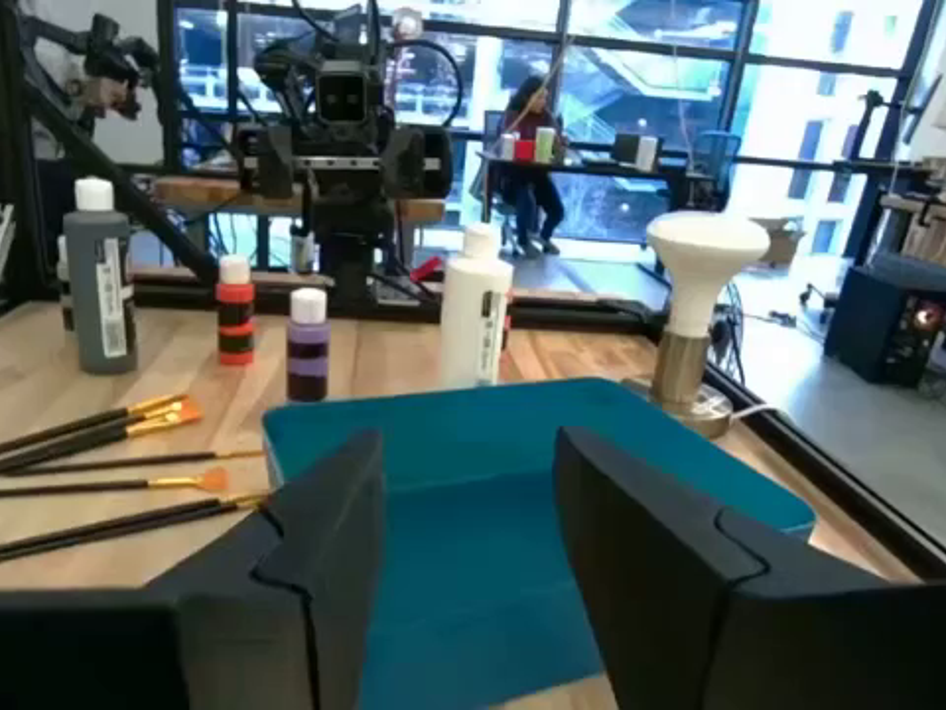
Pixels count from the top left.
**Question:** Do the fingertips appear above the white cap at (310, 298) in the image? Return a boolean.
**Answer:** false

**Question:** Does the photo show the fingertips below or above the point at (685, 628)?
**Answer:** above

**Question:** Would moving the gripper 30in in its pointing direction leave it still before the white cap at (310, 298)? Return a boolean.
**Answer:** false

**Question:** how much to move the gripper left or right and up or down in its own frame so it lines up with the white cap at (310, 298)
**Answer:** 0.097m to the left / 0.080m down

